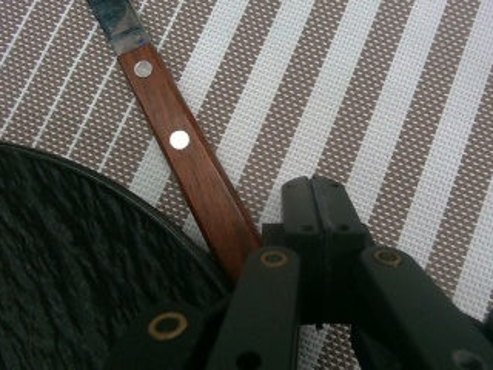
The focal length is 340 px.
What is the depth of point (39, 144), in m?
0.12
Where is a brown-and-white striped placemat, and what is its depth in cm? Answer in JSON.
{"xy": [424, 99], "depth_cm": 11.7}
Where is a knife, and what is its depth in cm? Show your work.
Pixel: (216, 205)
Endpoints: (157, 143), (196, 123)
Size in the image = sqrt((196 - 157)**2 + (143 - 123)**2) = 44 px
Physical size ~ 1.3 cm
Depth = focal length * physical size / size in the image = 340 * 1.3 / 44 = 10.0 cm
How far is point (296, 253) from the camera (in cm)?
7.1
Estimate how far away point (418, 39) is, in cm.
12.0
